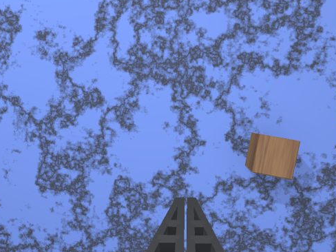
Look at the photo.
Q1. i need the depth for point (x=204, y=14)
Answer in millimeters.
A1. In camera coordinates, point (x=204, y=14) has a depth of 221mm.

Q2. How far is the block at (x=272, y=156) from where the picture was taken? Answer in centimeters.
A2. Looking through the camera, the block at (x=272, y=156) is about 17.9cm away.

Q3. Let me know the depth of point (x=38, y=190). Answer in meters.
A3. From the viewpoint of this photo, point (x=38, y=190) is 0.253m away.

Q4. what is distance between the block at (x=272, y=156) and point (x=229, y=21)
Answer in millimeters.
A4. The distance of the block at (x=272, y=156) from point (x=229, y=21) is about 139mm.

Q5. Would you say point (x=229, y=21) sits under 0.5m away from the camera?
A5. Yes

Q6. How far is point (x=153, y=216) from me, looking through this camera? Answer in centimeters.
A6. From the lens, point (x=153, y=216) is about 23.2cm away.

